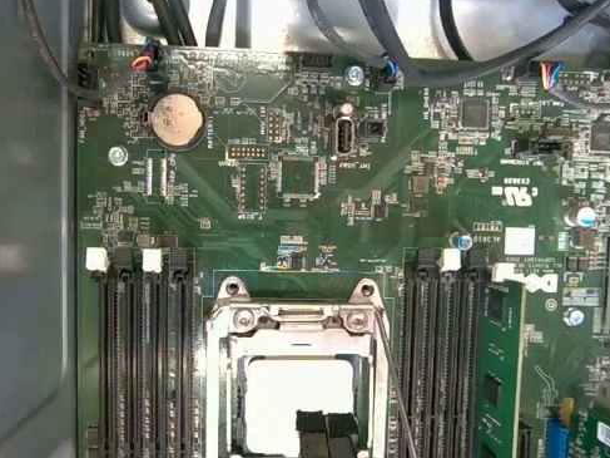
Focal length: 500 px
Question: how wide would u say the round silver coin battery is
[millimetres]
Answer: 20

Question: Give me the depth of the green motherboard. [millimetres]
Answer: 206

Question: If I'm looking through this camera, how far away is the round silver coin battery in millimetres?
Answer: 195

